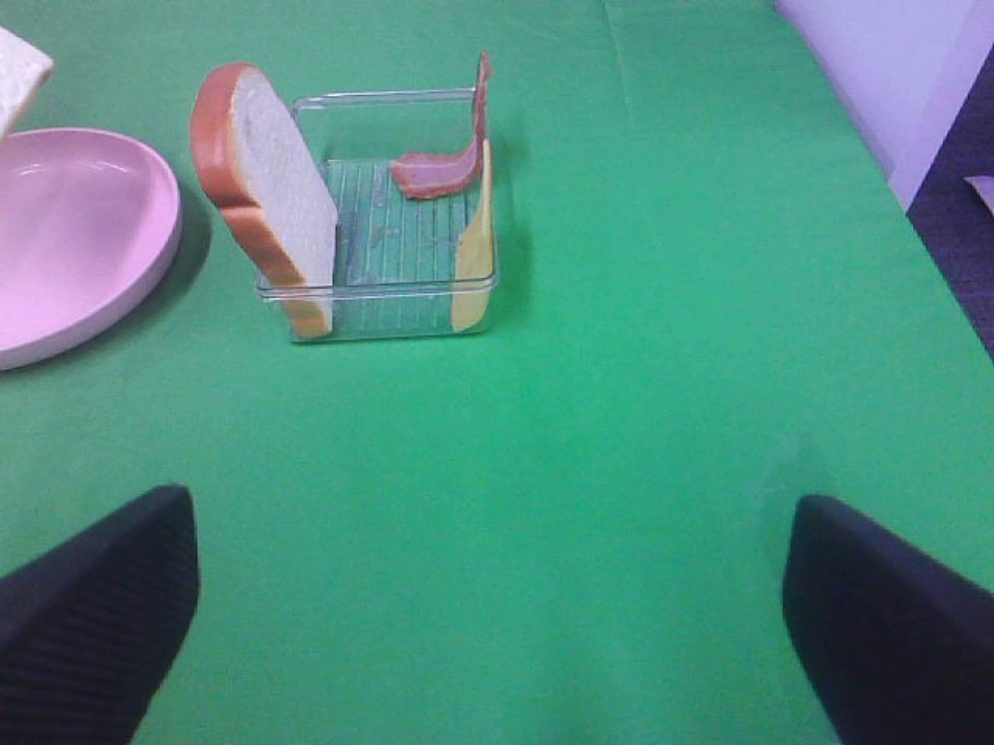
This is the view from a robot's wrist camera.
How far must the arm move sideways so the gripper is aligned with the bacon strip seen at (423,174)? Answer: Should be 4.2 cm to the left.
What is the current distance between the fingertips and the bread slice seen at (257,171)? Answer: Close to 31.9 cm.
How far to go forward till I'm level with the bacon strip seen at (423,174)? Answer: Something like 44.7 cm.
